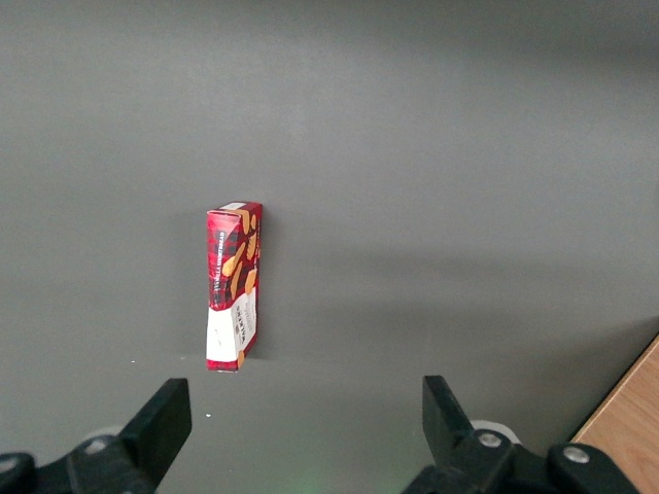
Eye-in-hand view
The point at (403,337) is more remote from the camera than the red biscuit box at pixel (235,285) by 111 millimeters.
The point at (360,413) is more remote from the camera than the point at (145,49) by 131 millimeters.
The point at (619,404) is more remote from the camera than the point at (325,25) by 88 millimeters.
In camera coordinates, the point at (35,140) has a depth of 515 millimeters.
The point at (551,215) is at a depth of 534 millimeters.
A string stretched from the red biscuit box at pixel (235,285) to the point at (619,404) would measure 560 millimeters.
